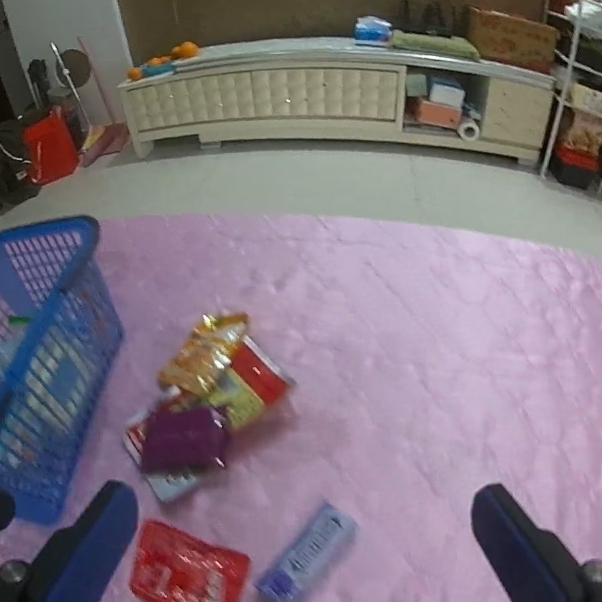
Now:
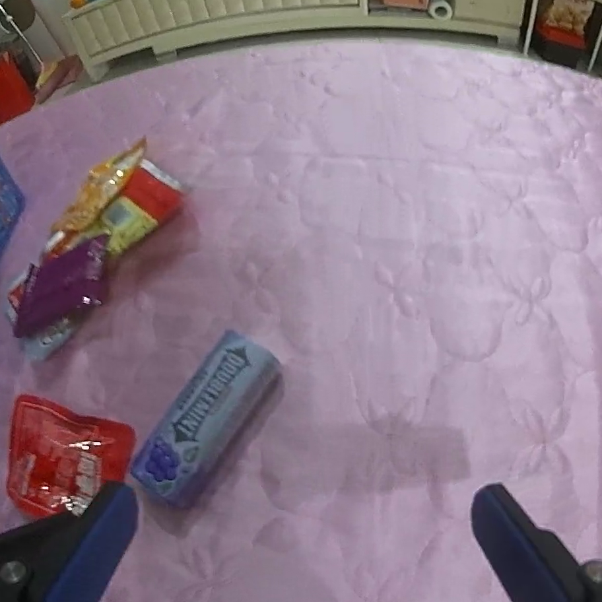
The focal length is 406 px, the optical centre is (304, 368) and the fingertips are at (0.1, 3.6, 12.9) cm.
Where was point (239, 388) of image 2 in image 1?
[334, 542]
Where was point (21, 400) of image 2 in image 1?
[150, 523]
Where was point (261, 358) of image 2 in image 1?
[348, 524]
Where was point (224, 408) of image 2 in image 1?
[323, 554]
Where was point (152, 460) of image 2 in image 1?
[274, 581]
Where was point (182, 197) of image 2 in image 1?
[282, 383]
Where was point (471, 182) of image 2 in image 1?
[489, 390]
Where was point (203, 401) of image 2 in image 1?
[310, 548]
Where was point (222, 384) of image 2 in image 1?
[324, 539]
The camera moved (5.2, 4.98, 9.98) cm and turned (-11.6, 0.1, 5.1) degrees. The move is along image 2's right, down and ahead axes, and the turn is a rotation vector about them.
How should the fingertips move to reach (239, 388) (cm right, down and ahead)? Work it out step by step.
Match in image 1: (334, 542)
Lens distortion: noticeable, but triangulation still works here
Without the rotation = (334, 542) rotated by (11.6, -0.1, -5.1) degrees = (342, 448)
Shift in x = 342 - 239 = 103 px
Pixels from centre = 342 - 304 = 38 px
Depth = (focal length * move right - pixels from centre * move ahead) / shift = (406 * 5.2 - 38 * 9.98) / 103 = (2111.2 - 379.24) / 103 = 1731.96 / 103 = 16.8 cm
Right of the camera = (x - centre x) * depth / focal length = (239 - 304) * 16.8 / 406 = -2.7 cm
Down from the camera = (y - centre y) * depth / focal length = (388 - 368) * 16.8 / 406 = 0.8 cm
From the fingertips = (right, down, depth) - fingertips = (-2.7, 0.8, 16.8) - (0.1, 3.6, 12.9) = (-2.8, -2.8, 3.9) cm
Would closing now pinch that exact spot? no
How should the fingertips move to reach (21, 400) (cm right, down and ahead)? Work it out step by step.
Match in image 1: (150, 523)
Lens distortion: too large to triangulate
Depth ≈ 17.3 cm
Right of the camera ≈ -14.7 cm
Down from the camera ≈ 1.7 cm
From the fingertips = (right, down, depth) - fingertips = (-14.7, 1.7, 17.3) - (0.1, 3.6, 12.9) = (-14.8, -1.9, 4.4) cm
Would closing now pinch that exact spot? no
